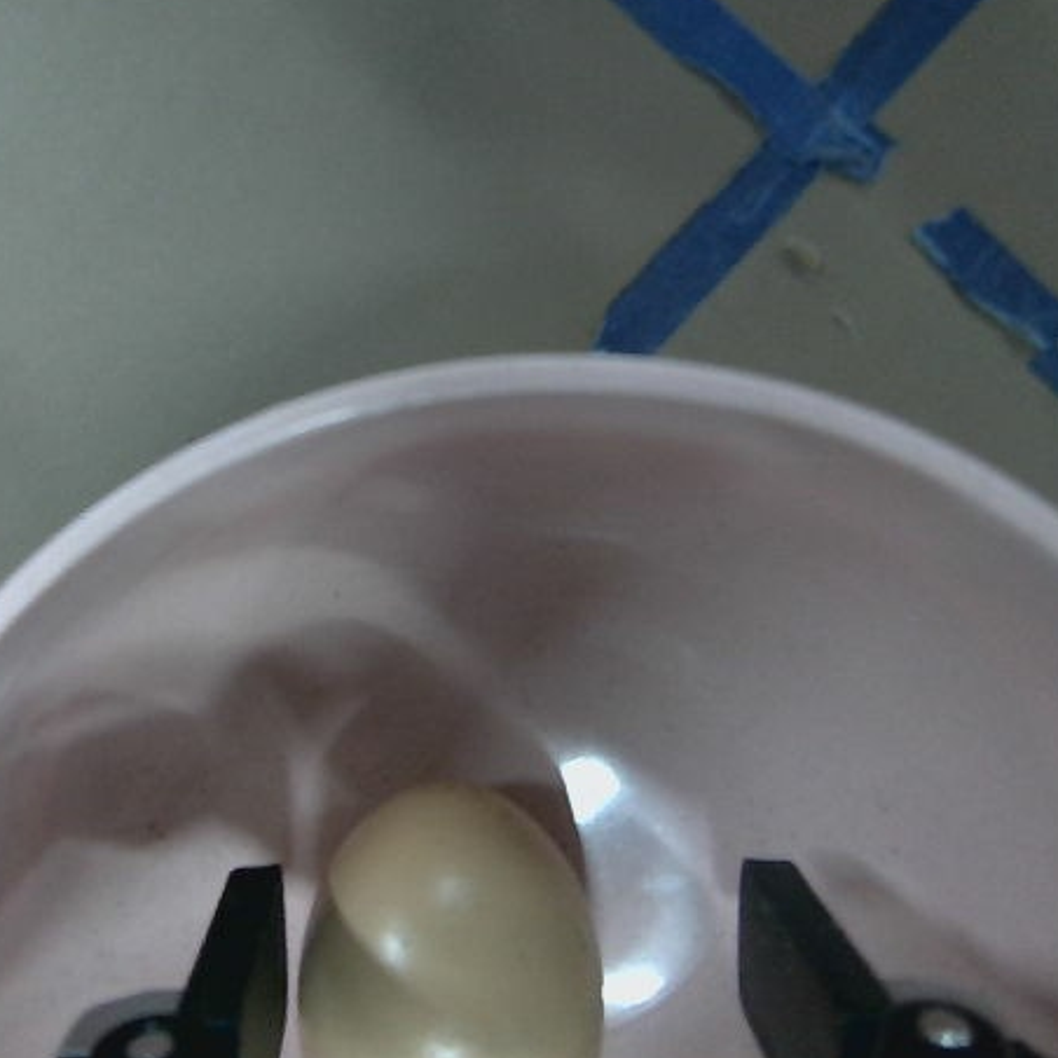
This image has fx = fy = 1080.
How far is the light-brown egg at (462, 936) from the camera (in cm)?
14.3
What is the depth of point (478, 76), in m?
0.162
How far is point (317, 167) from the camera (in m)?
0.165
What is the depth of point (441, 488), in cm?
13.8
